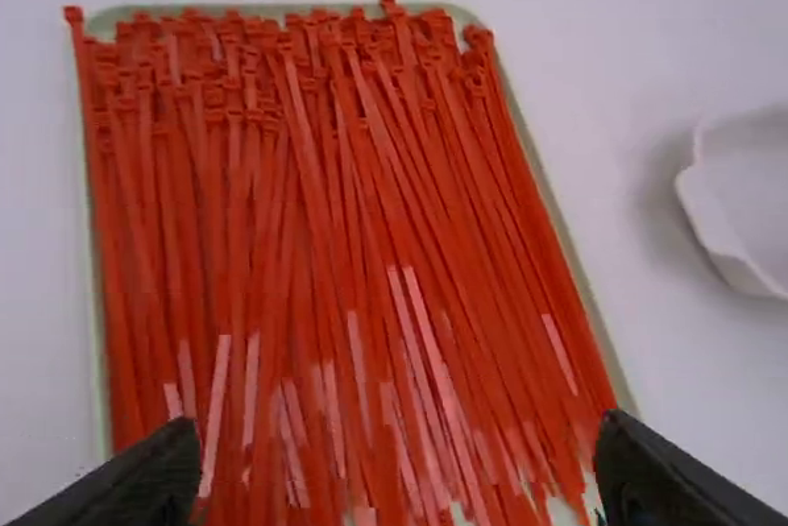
side offset from the fingertips to the white dish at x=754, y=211 (inches; count right as positive)	+10.2
forward reach from fingertips to the pale green tray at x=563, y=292 (inches)	7.5
the pale green tray offset from gripper (L/R) (inches; positive means right)	+3.8
remaining stroke from the fingertips to the white dish (inches)	10.9
